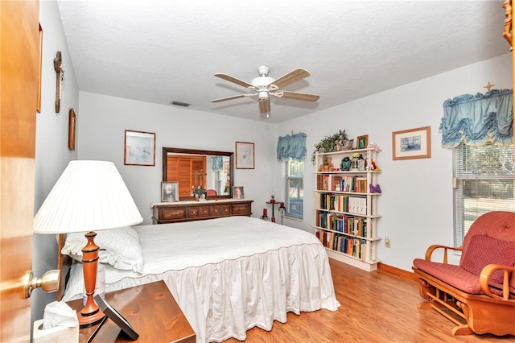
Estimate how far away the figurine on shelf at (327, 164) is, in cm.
433.2
